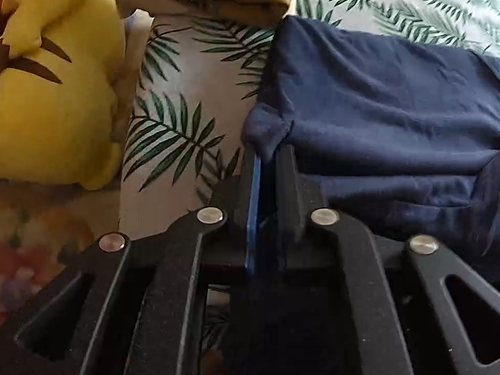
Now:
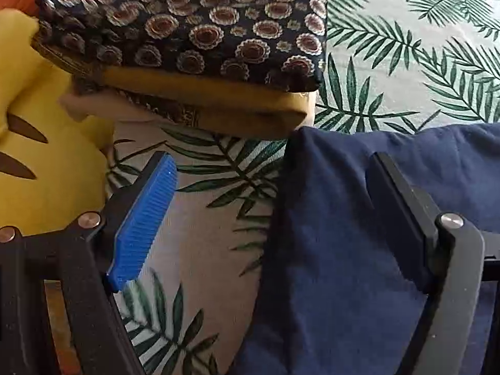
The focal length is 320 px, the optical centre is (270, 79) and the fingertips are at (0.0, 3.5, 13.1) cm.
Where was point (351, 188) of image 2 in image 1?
[320, 46]
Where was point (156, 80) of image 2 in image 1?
out of view
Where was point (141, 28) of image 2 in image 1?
out of view
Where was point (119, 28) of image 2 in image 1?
out of view
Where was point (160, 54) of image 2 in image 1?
out of view
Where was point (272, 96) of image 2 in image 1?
out of view
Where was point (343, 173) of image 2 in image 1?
[313, 36]
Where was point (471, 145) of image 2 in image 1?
[404, 47]
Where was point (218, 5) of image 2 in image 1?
out of view
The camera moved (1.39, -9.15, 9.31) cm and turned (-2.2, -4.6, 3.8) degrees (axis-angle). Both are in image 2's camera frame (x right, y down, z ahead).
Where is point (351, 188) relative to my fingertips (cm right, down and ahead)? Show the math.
Same point in image 1: (320, 46)
Lens distortion: small
Without the rotation = (320, 46) rotated by (2.2, 4.6, -3.8) degrees = (344, 29)
Disparity in y = 29 - 188 = -159 px
Pixels from centre = 29 - 79 = -50 px
Depth = (focal length × move down - pixels from centre × move ahead) / disparity = (320 × (-9.15) - (-50) × 9.31) / (-159) = (-2928 - (-465.5)) / (-159) = -2462.5 / (-159) = 15.5 cm
Right of the camera ≈ 4.2 cm
Down from the camera ≈ 5.6 cm
Offset = (right, down, depth) - fingertips = (4.2, 5.6, 15.5) - (0.0, 3.5, 13.1) = (4.2, 2.1, 2.4) cm
Is that point where the fingertips would close? no
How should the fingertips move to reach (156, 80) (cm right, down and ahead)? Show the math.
Same point in image 1: out of view, so can't triangulate
Depth ≈ 15.7 cm
Right of the camera ≈ -5.9 cm
Down from the camera ≈ 0.0 cm
Offset = (right, down, depth) - fingertips = (-5.9, 0.0, 15.7) - (0.0, 3.5, 13.1) = (-5.9, -3.5, 2.6) cm
Is that point where the fingertips would close? no
